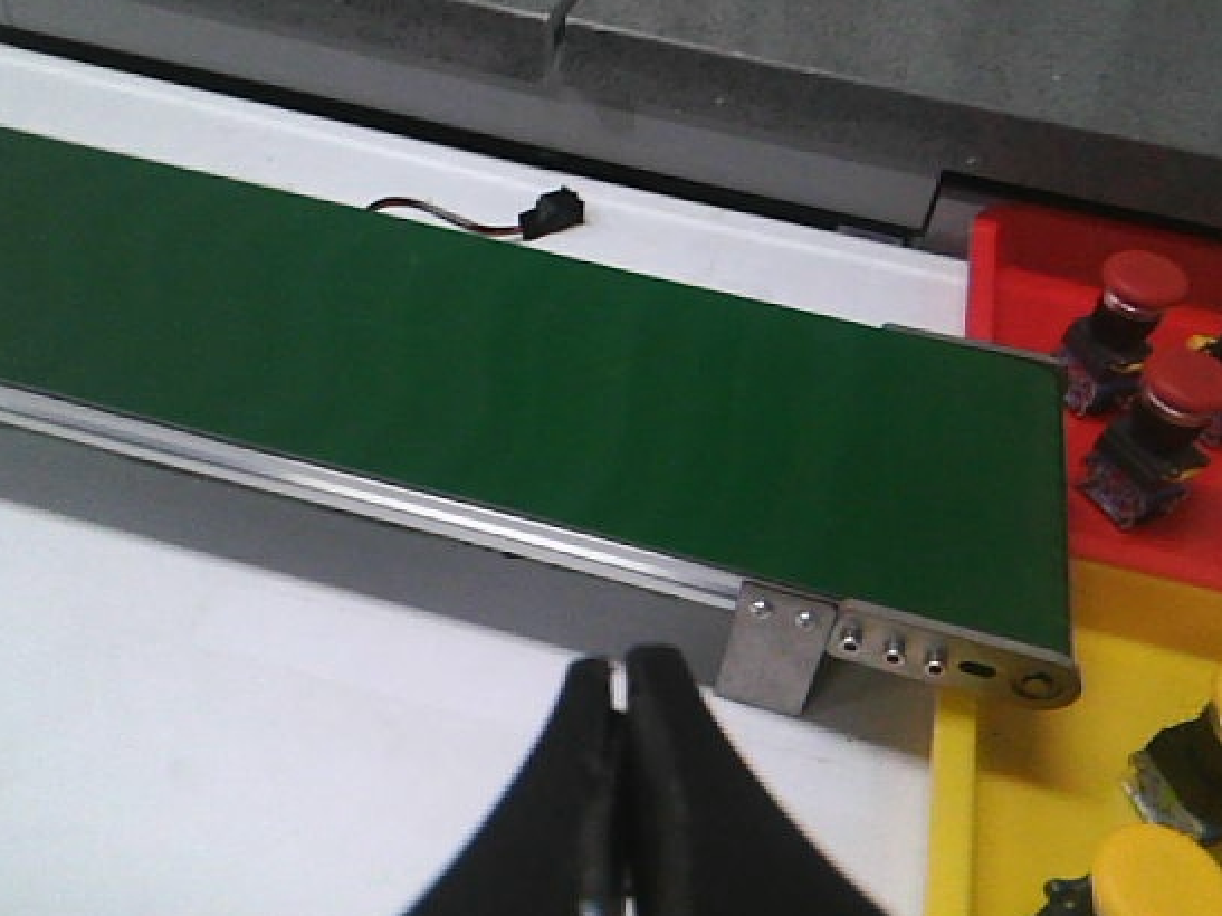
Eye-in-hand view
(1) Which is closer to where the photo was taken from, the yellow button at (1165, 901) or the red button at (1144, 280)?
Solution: yellow button
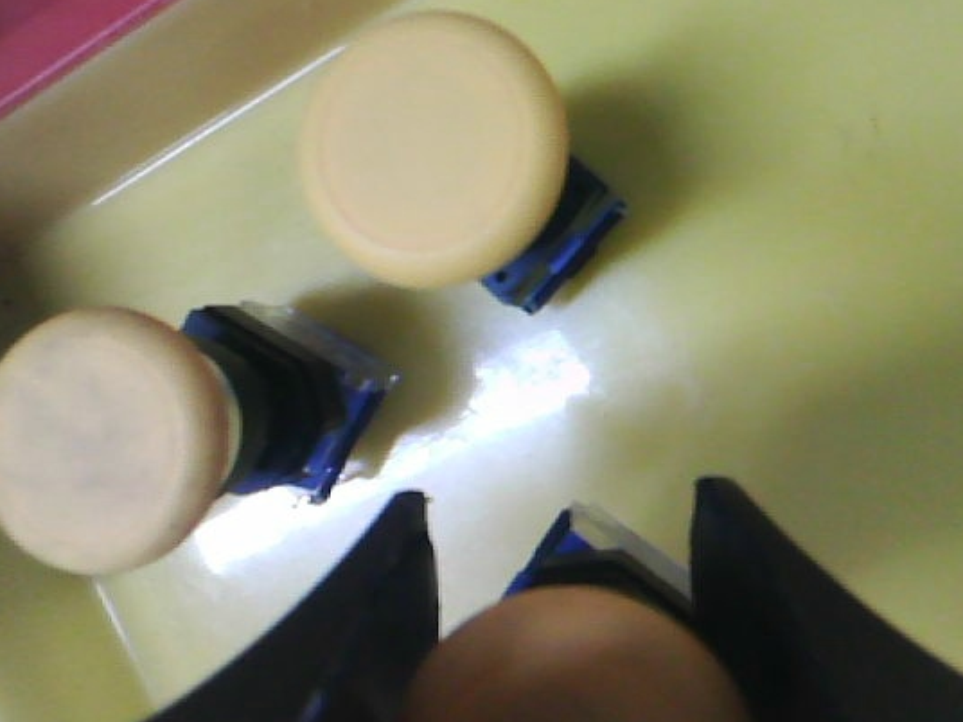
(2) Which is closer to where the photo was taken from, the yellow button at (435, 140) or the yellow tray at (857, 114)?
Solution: yellow button
